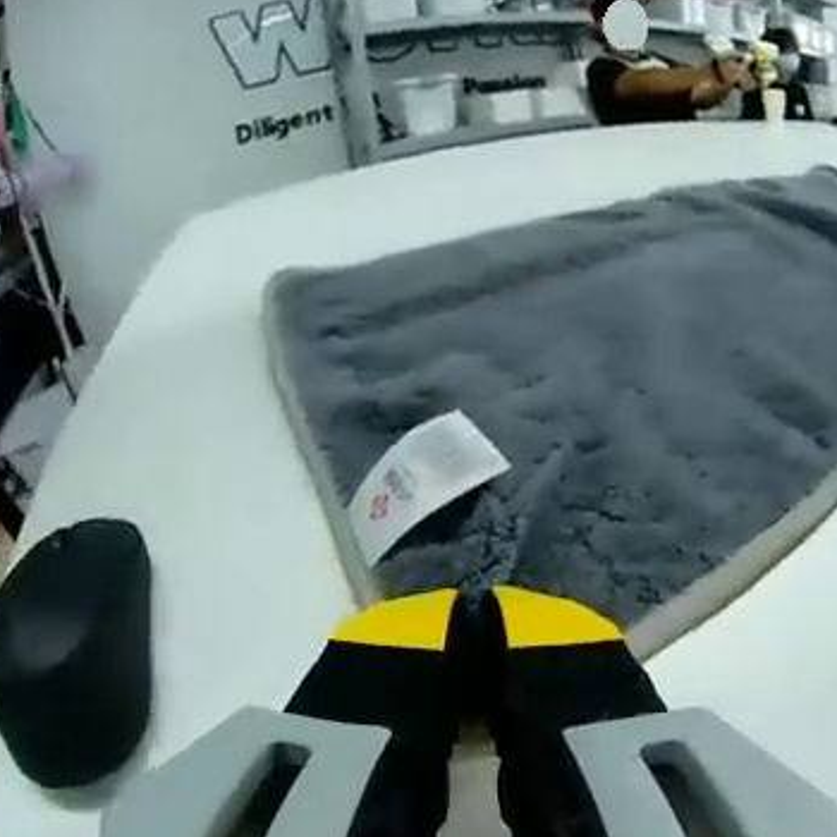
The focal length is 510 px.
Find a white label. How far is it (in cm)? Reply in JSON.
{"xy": [443, 457], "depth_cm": 14.9}
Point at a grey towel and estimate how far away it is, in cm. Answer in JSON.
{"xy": [692, 367], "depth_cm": 19.1}
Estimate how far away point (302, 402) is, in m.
0.212
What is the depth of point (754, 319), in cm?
21.7
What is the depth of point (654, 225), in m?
0.353
